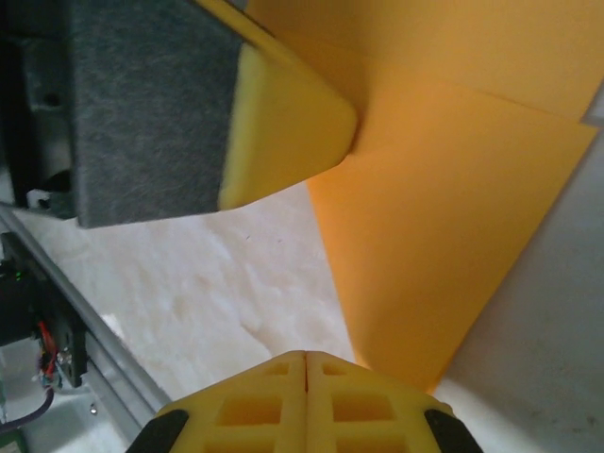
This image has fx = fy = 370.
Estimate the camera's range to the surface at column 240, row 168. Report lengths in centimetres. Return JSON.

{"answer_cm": 7.9}

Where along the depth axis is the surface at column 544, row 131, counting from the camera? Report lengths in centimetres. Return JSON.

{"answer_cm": 7.3}

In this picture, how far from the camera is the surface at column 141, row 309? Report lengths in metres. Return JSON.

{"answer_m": 0.215}

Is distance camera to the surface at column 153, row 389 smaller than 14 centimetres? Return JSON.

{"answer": false}

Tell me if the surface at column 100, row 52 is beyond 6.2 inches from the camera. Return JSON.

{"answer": false}

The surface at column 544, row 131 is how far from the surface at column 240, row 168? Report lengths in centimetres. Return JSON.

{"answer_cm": 6.2}

